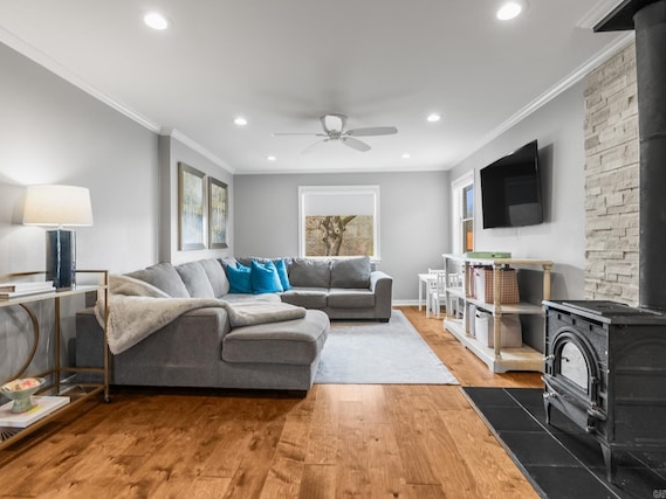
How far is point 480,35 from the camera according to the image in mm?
2267

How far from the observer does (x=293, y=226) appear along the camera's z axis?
6384 millimetres

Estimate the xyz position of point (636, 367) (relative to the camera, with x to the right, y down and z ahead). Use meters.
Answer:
(1.40, 0.55, 1.70)

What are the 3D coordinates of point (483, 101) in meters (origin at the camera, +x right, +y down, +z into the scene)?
(1.39, -1.37, 3.36)

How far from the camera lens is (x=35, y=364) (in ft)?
7.93

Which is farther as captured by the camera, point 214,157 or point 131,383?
point 214,157

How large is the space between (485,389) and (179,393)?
7.45 ft

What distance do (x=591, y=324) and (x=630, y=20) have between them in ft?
5.46

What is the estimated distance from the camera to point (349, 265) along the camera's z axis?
5569 mm

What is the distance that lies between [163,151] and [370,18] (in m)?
2.92

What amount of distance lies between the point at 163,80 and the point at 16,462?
2.62 m

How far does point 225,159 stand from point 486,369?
4.48 metres

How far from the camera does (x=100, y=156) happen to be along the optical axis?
3.06 metres

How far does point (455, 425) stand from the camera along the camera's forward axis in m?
2.19

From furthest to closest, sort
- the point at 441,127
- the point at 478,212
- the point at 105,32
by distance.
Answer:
the point at 478,212
the point at 441,127
the point at 105,32

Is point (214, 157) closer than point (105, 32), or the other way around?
point (105, 32)

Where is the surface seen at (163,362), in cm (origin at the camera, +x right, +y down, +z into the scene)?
(-122, 81, 256)

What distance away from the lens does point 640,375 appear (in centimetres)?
170

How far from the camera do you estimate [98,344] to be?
2.61 metres

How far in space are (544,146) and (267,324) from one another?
292cm

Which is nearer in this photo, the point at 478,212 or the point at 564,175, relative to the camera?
the point at 564,175

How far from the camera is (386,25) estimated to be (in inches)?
84.4

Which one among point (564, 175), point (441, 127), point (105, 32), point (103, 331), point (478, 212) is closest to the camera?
point (105, 32)
